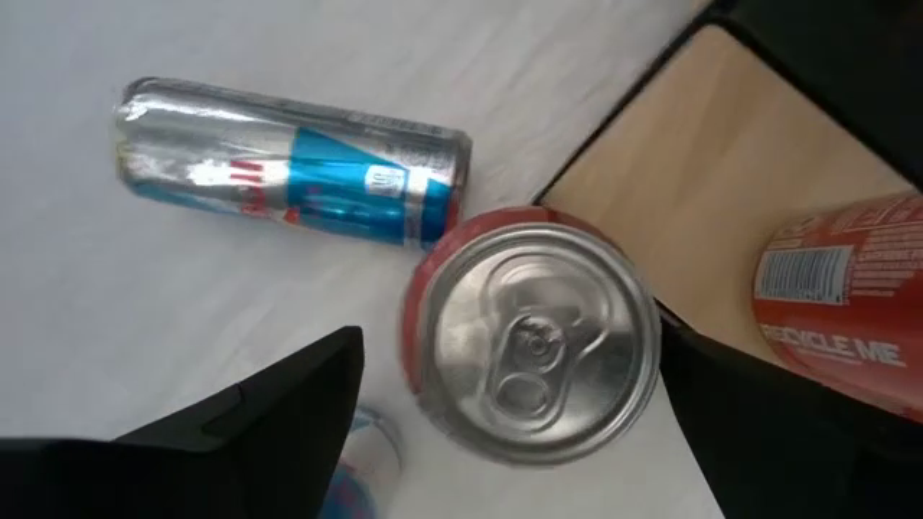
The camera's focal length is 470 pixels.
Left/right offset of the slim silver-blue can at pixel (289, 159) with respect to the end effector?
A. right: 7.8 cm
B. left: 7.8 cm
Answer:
B
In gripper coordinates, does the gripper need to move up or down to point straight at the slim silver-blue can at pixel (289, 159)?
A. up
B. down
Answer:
A
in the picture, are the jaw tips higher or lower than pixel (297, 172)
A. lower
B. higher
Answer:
A
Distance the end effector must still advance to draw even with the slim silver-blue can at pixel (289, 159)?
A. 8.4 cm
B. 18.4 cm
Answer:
A
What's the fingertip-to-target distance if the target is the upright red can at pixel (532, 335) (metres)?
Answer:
0.008 m
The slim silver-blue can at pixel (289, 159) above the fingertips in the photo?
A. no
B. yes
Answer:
B
